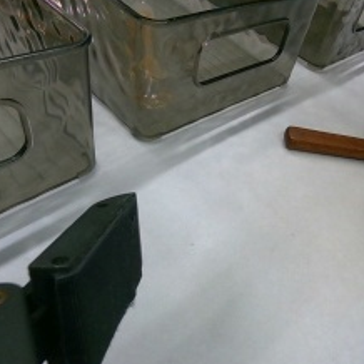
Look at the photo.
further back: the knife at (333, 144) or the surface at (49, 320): The knife at (333, 144).
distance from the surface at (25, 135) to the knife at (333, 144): 19 centimeters.
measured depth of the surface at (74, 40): 17 centimeters.
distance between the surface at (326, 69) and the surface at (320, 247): 21 centimeters.
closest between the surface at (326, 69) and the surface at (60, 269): The surface at (60, 269).
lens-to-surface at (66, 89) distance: 16 centimeters.
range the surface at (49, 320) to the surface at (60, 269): 1 centimeter.
